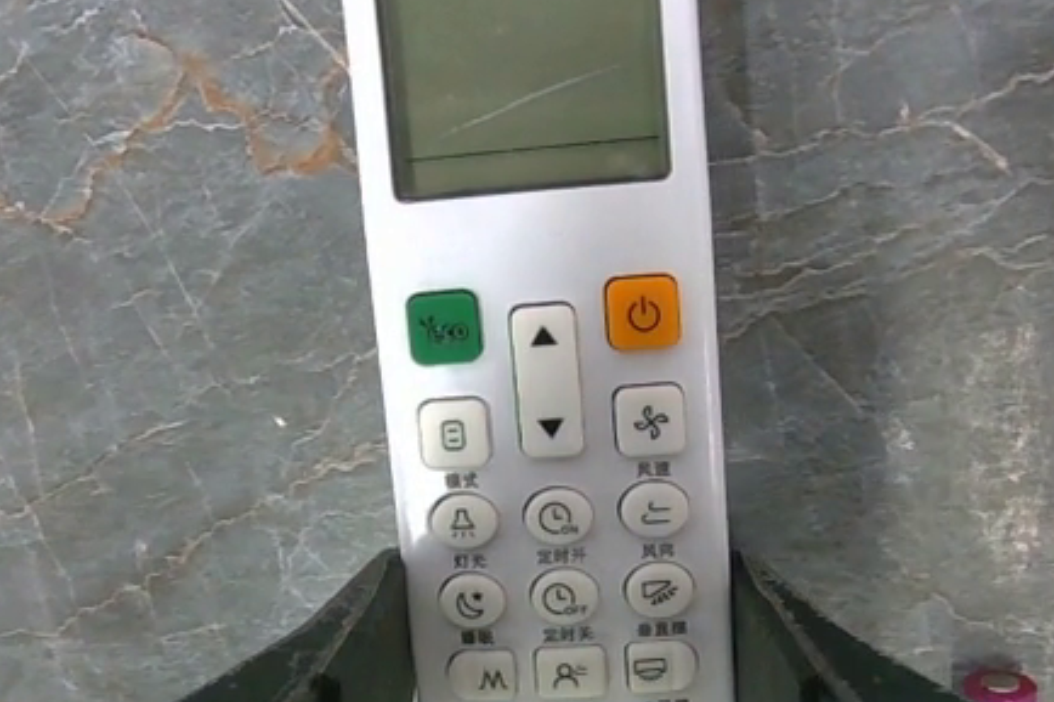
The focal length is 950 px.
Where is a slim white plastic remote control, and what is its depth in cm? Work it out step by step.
Location: (523, 10)
Opposite edges: (381, 370), (716, 349)
Span in the image = √((716 - 381)² + (370 - 349)²) = 336 px
Physical span ≈ 4.5 cm
Distance = focal length × physical span / span in the image = 950 × 4.5 / 336 = 12.7 cm
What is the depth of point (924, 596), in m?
0.15
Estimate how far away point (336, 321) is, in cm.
15.8
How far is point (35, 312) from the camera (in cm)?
17.0
